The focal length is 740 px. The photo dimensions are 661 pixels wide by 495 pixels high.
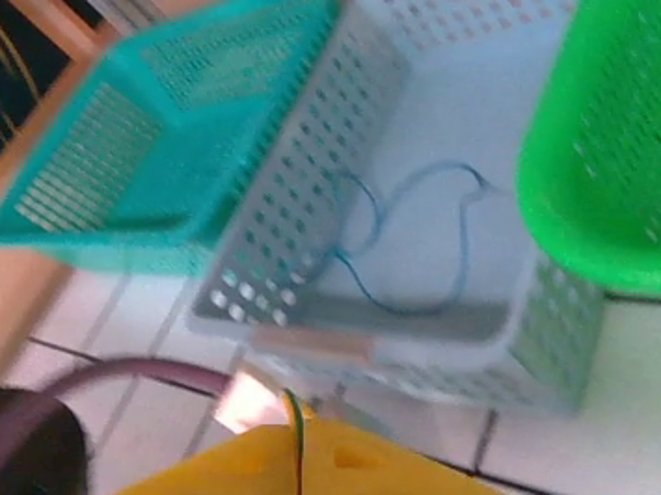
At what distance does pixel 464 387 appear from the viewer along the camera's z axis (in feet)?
1.147

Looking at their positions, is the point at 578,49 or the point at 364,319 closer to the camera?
the point at 578,49

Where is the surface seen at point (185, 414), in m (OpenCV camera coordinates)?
(-0.100, 0.114, 0.509)

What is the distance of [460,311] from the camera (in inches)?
16.37

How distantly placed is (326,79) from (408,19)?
83 millimetres

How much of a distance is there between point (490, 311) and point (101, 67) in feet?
1.689

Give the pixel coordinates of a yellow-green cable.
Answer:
(291,406)

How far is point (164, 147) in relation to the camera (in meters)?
0.764

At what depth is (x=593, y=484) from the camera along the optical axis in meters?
0.325

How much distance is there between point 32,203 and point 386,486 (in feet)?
2.245

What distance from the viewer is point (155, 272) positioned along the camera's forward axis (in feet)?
2.045

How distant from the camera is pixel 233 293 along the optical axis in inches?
17.47

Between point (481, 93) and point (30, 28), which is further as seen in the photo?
point (30, 28)

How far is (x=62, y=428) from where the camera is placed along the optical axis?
0.211m

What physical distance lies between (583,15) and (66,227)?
53.9 cm

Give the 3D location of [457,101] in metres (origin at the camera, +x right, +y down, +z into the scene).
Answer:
(0.089, -0.104, 0.522)

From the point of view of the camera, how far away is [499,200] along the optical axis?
1.459ft

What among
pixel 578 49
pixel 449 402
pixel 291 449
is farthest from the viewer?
pixel 449 402
